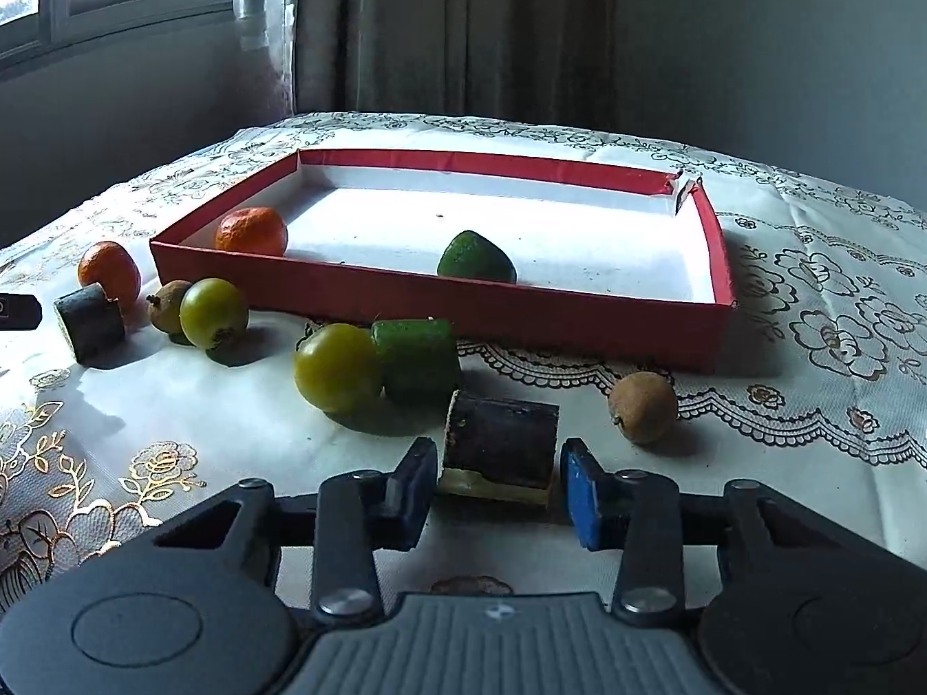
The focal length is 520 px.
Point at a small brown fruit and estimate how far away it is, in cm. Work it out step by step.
Pixel: (642, 401)
Opposite edges: (621, 378), (665, 433)
Span in pixels = √((665 − 621)² + (433 − 378)²) = 70 px
Physical span ≈ 2.6 cm
Depth = focal length × physical span / span in pixels = 520 × 2.6 / 70 = 19.3 cm
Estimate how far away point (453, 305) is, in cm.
22.3
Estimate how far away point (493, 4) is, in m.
0.891
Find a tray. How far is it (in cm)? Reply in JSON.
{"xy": [619, 258], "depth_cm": 31.0}
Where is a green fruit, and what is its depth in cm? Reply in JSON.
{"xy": [336, 363], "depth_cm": 18.2}
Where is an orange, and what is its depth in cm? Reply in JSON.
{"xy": [252, 230], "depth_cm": 26.5}
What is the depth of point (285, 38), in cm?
69.1
